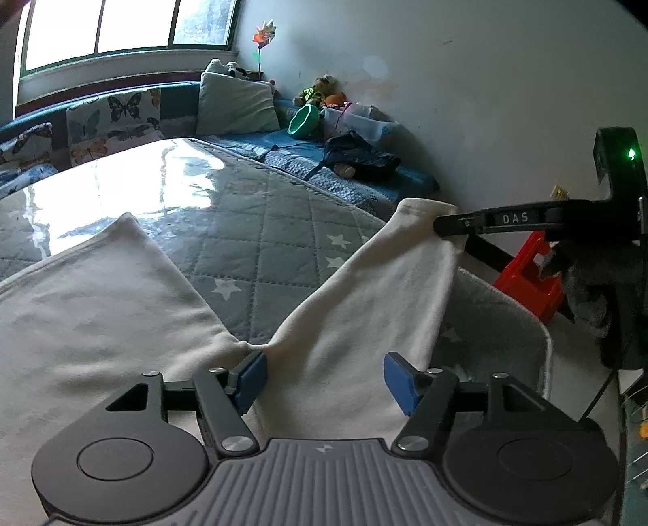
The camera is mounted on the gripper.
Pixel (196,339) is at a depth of 17 cm.
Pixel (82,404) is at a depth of 12 cm.
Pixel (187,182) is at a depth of 35 cm.
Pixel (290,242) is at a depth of 28 cm.
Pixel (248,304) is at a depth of 21 cm.
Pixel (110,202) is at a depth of 28 cm.
